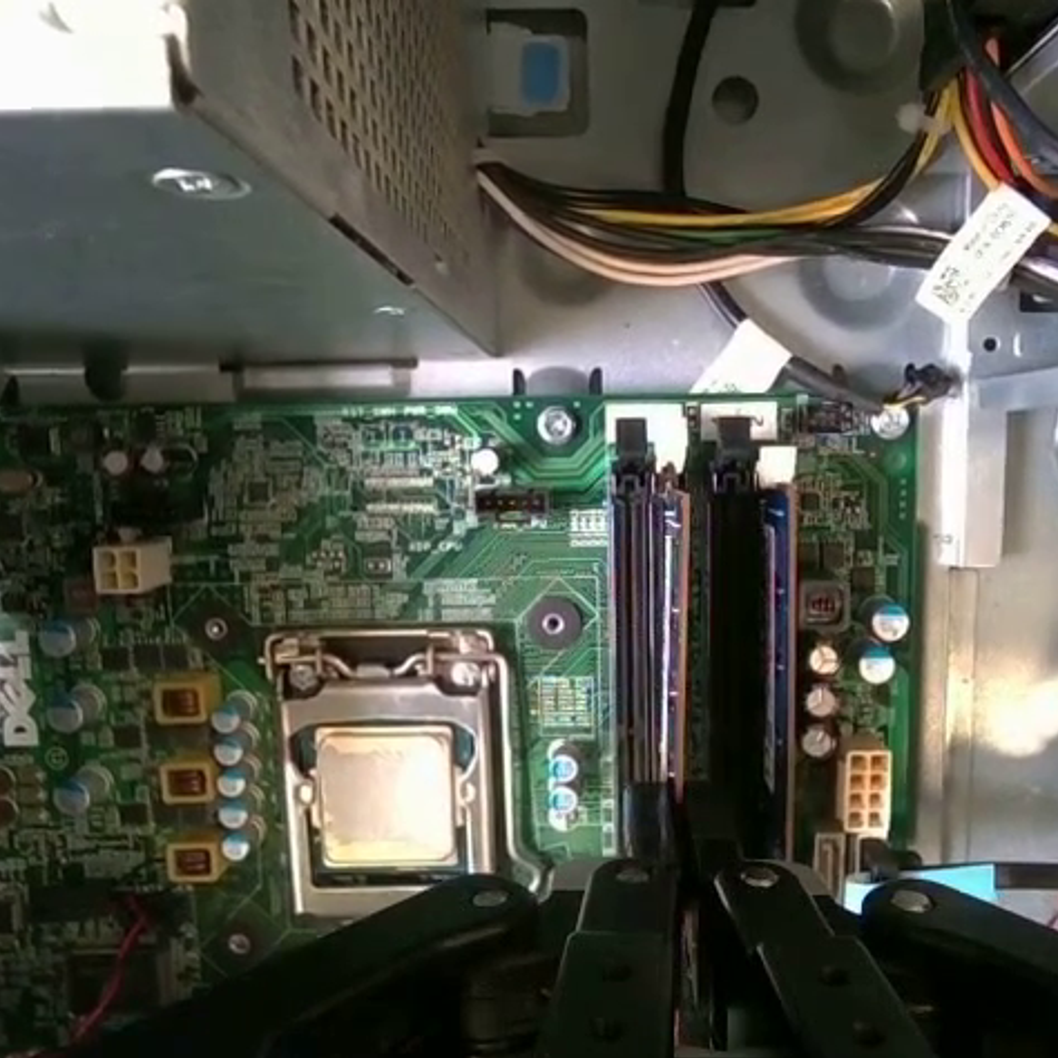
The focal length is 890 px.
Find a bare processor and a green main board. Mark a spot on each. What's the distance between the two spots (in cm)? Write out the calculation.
Bare processor: pixel (385, 795), depth ~ 19.5 cm
Green main board: pixel (405, 514), depth ~ 19.3 cm
Difference in the image plane ~ 6.3 cm
Depth difference = 19.5 - 19.3 = 0.2 cm
Total distance = sqrt(difference in the image plane**2 + depth difference**2) = sqrt(6.3**2 + 0.2**2) = 6.3 cm
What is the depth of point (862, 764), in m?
0.190
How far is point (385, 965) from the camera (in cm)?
8.9
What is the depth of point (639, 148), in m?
0.192
